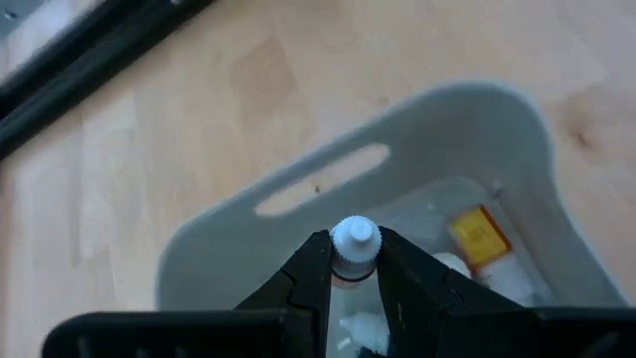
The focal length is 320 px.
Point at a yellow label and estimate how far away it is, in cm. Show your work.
Position in the image: (484, 245)
Endpoints: (465, 213), (493, 259)
Apparent size = √((493 - 465)² + (259 - 213)²) = 54 px
Physical size ≈ 2.1 cm
Depth = focal length × physical size / apparent size = 320 × 2.1 / 54 = 12.4 cm
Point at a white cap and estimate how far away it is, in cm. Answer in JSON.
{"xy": [365, 324], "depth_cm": 14.8}
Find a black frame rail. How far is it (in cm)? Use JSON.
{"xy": [124, 26], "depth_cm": 26.8}
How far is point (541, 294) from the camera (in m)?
0.13
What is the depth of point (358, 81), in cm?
19.0
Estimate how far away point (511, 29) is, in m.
0.16
